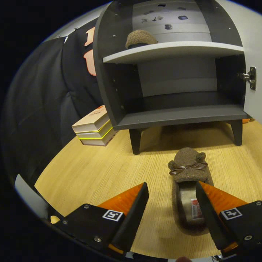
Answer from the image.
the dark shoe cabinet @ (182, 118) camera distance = 23.3 cm
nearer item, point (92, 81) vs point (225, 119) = point (225, 119)
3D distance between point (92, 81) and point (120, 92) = 59.2 cm
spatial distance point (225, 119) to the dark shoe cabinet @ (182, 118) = 9.7 cm
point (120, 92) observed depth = 31.3 cm
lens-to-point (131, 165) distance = 31.2 cm
